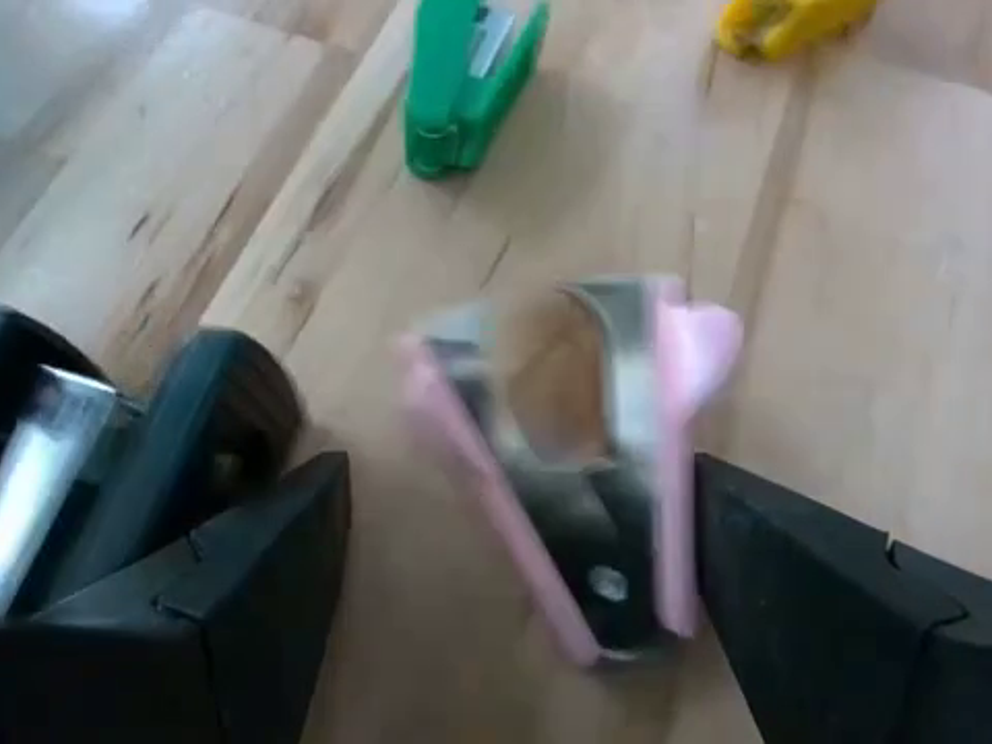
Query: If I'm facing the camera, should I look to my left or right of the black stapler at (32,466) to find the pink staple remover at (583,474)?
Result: left
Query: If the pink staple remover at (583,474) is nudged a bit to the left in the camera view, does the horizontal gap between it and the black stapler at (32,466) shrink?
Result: yes
